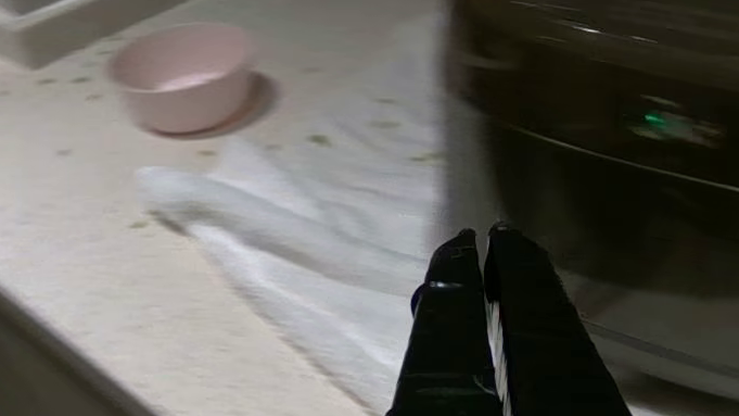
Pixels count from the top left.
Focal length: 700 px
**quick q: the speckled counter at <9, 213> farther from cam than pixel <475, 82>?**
yes

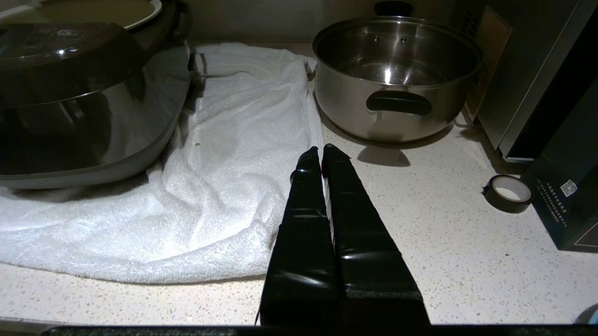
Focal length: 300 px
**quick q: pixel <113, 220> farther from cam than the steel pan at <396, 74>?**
no

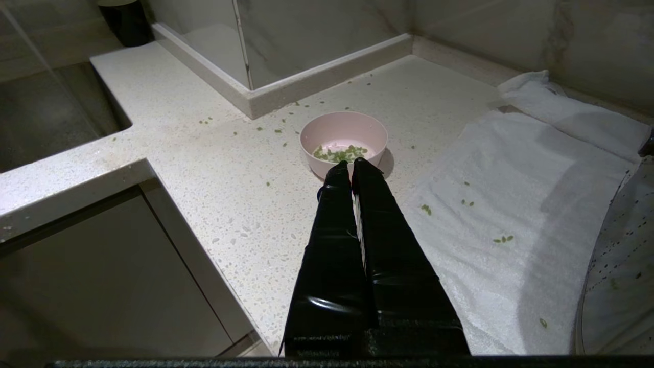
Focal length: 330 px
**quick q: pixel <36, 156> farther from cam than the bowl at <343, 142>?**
yes

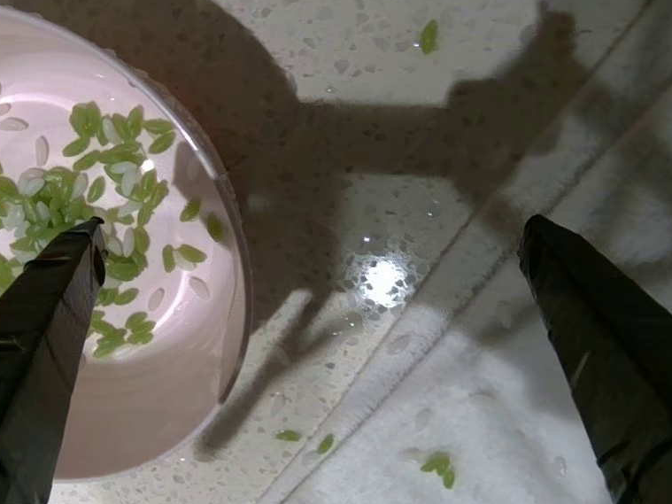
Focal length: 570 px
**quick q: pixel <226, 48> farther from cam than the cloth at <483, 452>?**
no

